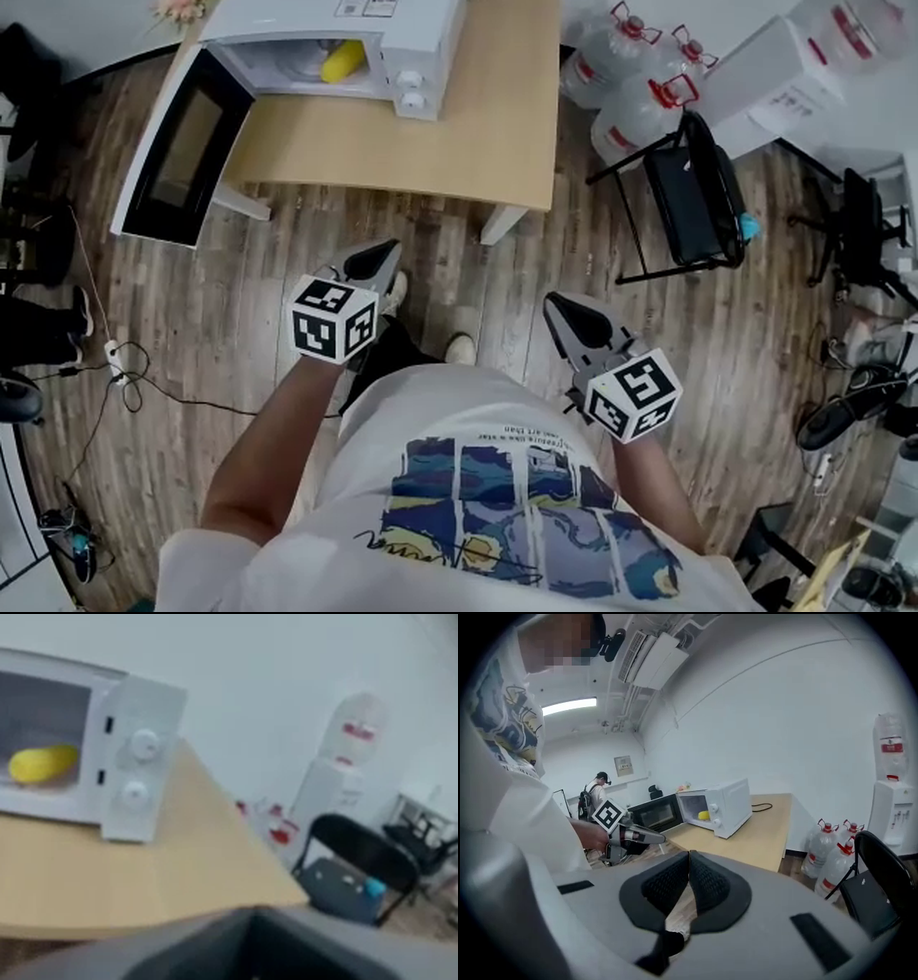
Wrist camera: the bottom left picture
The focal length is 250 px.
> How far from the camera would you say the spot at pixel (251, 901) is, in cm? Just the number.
35.1
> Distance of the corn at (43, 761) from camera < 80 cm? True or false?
True
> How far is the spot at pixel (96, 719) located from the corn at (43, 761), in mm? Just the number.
120
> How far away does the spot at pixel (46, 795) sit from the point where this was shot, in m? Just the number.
0.339
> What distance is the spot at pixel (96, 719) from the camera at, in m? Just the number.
0.306
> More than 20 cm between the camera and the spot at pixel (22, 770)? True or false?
True
